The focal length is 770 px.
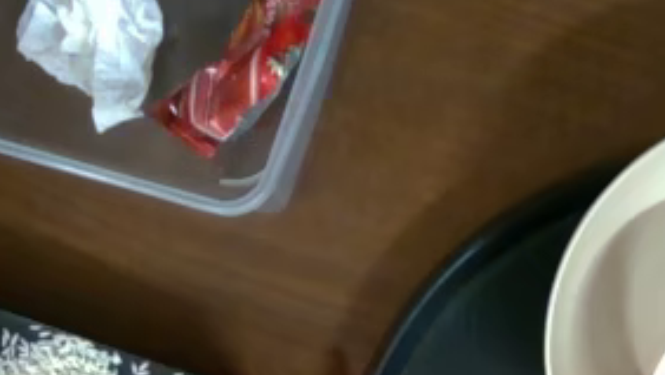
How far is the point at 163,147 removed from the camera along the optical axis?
0.407 m

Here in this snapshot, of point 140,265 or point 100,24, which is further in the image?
point 140,265

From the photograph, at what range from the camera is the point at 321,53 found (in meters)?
0.307

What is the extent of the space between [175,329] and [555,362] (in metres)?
0.190

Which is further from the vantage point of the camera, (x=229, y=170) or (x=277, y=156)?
(x=229, y=170)

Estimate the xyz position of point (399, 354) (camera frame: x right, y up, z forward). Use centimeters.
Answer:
(3.3, -8.1, 36.5)

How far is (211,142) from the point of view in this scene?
379mm

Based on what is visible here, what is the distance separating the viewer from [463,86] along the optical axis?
39.5 cm

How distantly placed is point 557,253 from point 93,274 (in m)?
0.238

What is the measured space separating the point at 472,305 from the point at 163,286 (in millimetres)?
158

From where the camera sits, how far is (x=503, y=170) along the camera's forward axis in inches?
15.20

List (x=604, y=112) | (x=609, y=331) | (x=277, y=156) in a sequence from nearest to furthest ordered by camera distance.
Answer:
(x=277, y=156) < (x=609, y=331) < (x=604, y=112)

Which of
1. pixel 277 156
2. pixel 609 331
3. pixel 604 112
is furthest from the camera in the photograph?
pixel 604 112

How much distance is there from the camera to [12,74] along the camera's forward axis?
42.2 centimetres

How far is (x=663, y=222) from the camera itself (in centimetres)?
35.4

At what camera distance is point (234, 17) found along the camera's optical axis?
411 mm

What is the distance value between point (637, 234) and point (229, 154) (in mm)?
204

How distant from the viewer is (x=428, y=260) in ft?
1.256

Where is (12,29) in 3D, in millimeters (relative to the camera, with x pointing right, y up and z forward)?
(-174, 85, 426)

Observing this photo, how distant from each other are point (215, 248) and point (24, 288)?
0.106 meters

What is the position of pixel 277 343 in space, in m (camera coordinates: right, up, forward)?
(-0.028, -0.079, 0.385)

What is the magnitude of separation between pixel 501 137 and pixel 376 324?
0.370 ft
